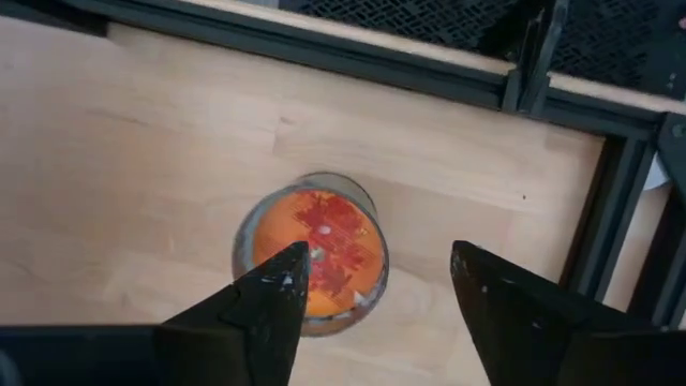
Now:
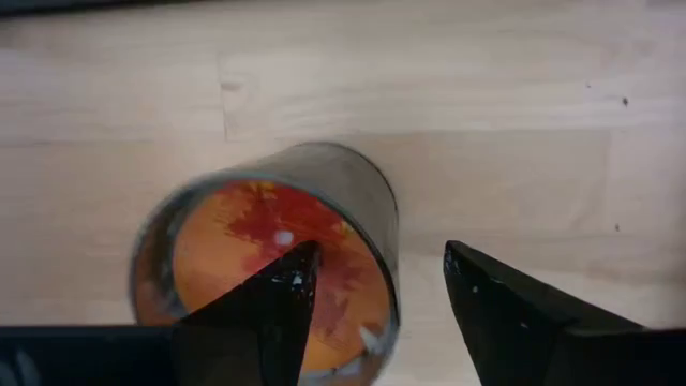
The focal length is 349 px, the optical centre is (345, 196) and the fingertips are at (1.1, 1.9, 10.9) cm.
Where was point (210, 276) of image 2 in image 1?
[275, 241]
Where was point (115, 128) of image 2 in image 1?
[192, 124]
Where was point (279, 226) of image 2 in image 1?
[324, 222]
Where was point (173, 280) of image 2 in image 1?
[249, 239]
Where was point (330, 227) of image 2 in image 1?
[354, 230]
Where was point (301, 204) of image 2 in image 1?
[341, 212]
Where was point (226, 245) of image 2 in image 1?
[291, 225]
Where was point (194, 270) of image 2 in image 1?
[267, 236]
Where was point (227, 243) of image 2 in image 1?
[291, 224]
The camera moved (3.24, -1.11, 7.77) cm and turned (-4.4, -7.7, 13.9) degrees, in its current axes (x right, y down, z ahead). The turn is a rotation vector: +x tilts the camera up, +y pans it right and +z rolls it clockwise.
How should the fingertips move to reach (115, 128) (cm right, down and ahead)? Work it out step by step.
Match in image 1: (192, 124)
Lens distortion: small
Corrected for the turn = (192, 124) rotated by (4.4, 7.7, -13.9) degrees = (228, 132)
Shift in x = 228 − 115 = 113 px
Pixels from centre = 228 − 345 = -117 px
Depth = (focal length × move right − pixels from centre × move ahead) / shift = (349 × 3.24 − (-117) × 7.77) / 113 = (1130.76 − (-909.09)) / 113 = 2039.85 / 113 = 18.1 cm
Right of the camera ≈ -12.1 cm
Down from the camera ≈ -3.6 cm
Offset = (right, down, depth) − fingertips = (-12.1, -3.6, 18.1) − (1.1, 1.9, 10.9) = (-13.2, -5.5, 7.2) cm
Between the fingers? no
